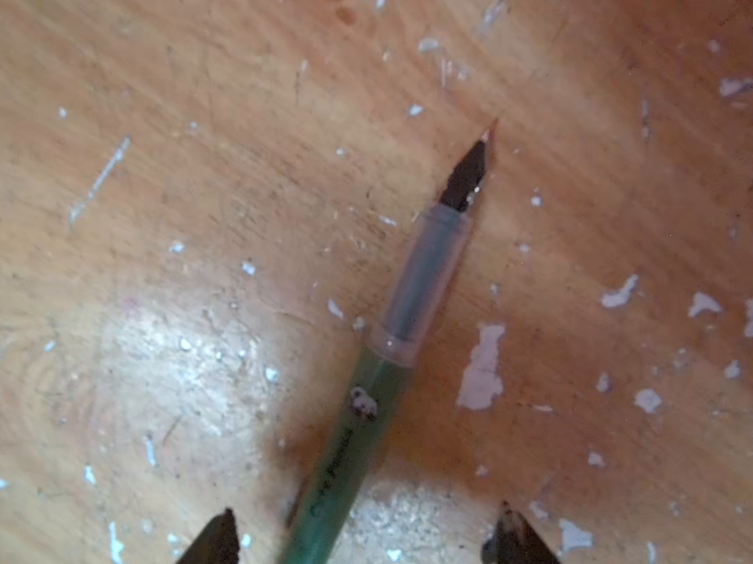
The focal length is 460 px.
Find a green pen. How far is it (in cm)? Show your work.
Position in the image: (392, 344)
Endpoints: (348, 387), (396, 407)
Size in pixels = √((396 − 348)² + (407 − 387)²) = 52 px
Real size ≈ 1.1 cm
Depth = focal length × real size / size in pixels = 460 × 1.1 / 52 = 9.7 cm
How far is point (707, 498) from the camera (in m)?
0.11
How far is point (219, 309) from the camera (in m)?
0.10
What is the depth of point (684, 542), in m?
0.11
